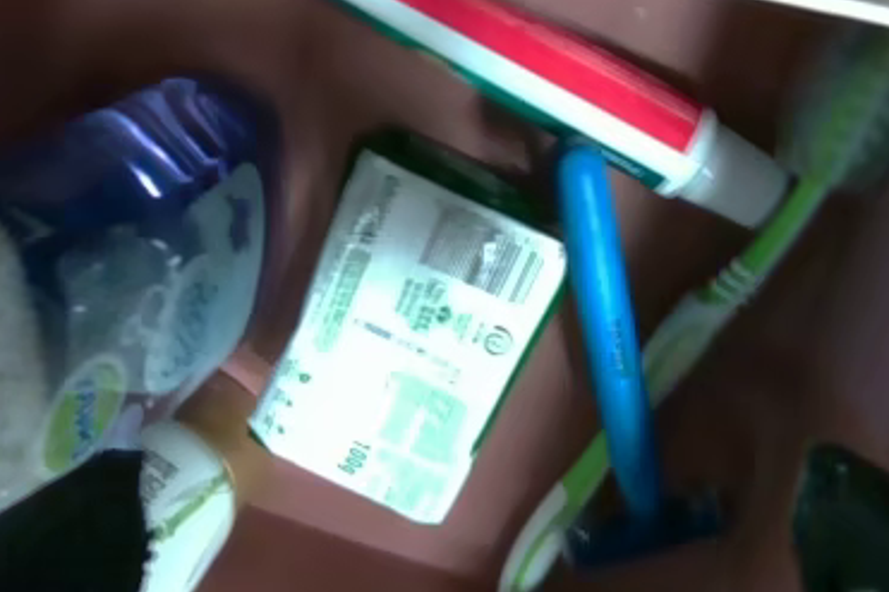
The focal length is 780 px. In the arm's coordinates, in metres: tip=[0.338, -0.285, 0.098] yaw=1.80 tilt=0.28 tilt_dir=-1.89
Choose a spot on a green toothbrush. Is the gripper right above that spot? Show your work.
Green toothbrush: at (856, 111)
Going straight down, the gripper lands at: (538, 259)
Gap right in the image ≈ 0.059 m
Gap up in the image ≈ 0.034 m
Image right, in the arm's axes = (cos(yaw), sin(yaw)) = (cos(1.80), sin(1.80)) = (-0.227, 0.974)
Image up, in the arm's axes = (-sin(yaw), cos(yaw)) = (-0.974, -0.227)
Move = gap right × image right + gap up × image up = 0.059 × (-0.227, 0.974) + 0.034 × (-0.974, -0.227) = (-0.047, 0.050) m
Target = tip + move = (0.338, -0.285) + (-0.047, 0.050) = (0.291, -0.235) m
Distance to move = √((-0.047)² + 0.050²) = 0.069 m
Lined up (within 0.02 m)? 0.069 ≥ 0.02, so no
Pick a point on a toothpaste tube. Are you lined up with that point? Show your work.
Toothpaste tube: at (540, 73)
Going straight down, the gripper lands at: (538, 259)
Gap right in the image ≈ -0.002 m
Gap up in the image ≈ 0.040 m
Image right, in the arm's axes = (cos(yaw), sin(yaw)) = (cos(1.80), sin(1.80)) = (-0.227, 0.974)
Image up, in the arm's axes = (-sin(yaw), cos(yaw)) = (-0.974, -0.227)
Move = gap right × image right + gap up × image up = -0.002 × (-0.227, 0.974) + 0.040 × (-0.974, -0.227) = (-0.039, -0.011) m
Target = tip + move = (0.338, -0.285) + (-0.039, -0.011) = (0.299, -0.296) m
Distance to move = √((-0.039)² + (-0.011)²) = 0.041 m
Lined up (within 0.02 m)? 0.041 ≥ 0.02, so no
